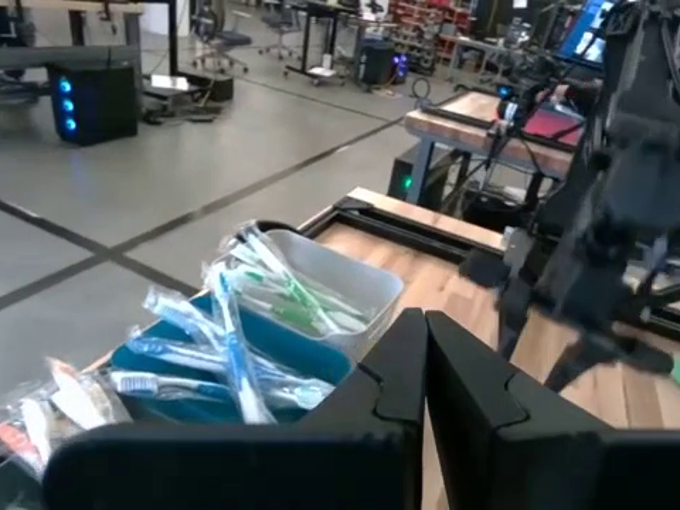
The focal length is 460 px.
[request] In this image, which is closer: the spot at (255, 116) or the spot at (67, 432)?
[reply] the spot at (67, 432)
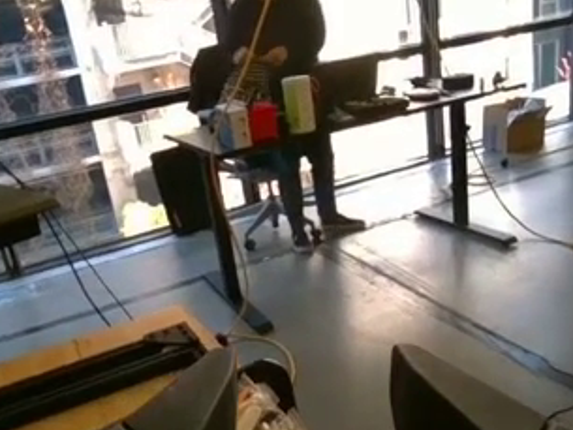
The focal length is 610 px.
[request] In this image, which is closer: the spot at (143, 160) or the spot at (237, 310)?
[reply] the spot at (237, 310)
